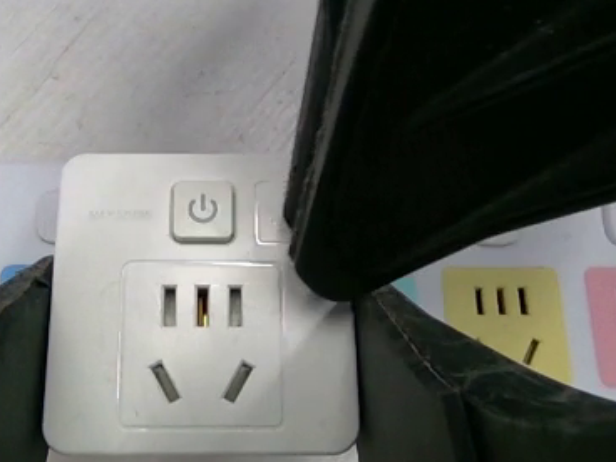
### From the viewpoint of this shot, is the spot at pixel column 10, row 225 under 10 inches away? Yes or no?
Yes.

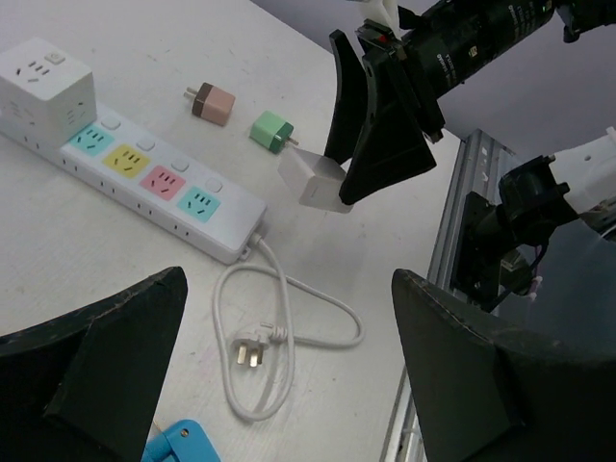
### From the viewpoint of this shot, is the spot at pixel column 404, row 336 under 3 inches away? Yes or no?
No.

